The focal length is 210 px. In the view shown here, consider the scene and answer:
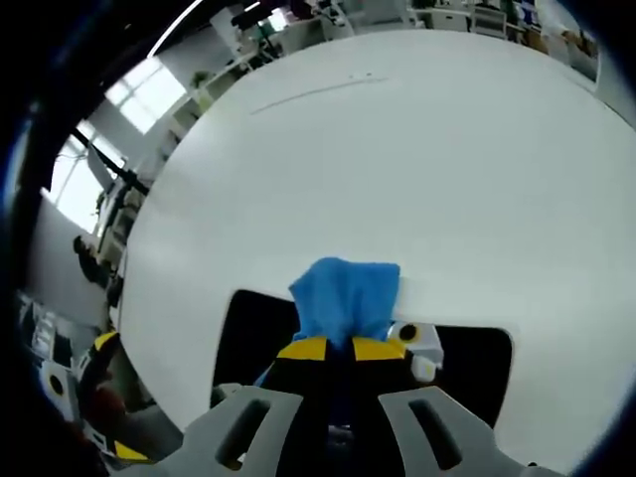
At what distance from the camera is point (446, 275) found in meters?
0.127

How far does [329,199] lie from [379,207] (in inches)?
1.89

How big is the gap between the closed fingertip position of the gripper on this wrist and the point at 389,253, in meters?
0.061

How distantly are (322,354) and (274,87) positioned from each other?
1.900 feet

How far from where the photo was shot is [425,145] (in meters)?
0.178

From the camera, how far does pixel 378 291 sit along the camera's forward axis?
0.114 metres

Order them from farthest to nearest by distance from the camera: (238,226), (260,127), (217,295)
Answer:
(260,127), (238,226), (217,295)

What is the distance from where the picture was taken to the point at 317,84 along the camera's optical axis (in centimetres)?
33.2

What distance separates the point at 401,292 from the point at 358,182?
0.106m

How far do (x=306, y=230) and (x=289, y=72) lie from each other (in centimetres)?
57.7

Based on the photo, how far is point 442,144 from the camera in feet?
0.563

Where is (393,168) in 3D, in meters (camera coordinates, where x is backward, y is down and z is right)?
(-0.180, -0.069, 0.060)

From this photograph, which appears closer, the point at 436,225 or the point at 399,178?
the point at 436,225

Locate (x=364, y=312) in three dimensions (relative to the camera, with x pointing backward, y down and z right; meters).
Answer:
(-0.110, 0.039, 0.019)

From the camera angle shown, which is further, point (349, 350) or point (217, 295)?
point (217, 295)

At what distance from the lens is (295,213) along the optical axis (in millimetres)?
198

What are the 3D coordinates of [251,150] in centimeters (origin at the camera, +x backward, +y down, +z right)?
(-29.0, -14.4, -12.0)

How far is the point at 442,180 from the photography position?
0.515ft

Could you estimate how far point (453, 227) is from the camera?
13.8 centimetres

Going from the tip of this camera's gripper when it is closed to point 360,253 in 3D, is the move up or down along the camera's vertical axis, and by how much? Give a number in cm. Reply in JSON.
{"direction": "up", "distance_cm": 4.7}

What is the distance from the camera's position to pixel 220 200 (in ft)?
0.862

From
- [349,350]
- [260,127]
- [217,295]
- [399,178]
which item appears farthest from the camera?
[260,127]

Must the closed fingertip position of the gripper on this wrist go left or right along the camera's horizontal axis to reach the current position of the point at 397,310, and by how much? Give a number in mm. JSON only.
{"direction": "right", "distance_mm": 35}

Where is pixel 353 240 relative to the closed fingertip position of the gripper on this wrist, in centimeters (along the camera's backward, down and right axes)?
(-3.7, -5.6, 0.8)

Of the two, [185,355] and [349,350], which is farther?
[185,355]

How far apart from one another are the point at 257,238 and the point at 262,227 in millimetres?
12

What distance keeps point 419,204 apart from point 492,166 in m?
0.091
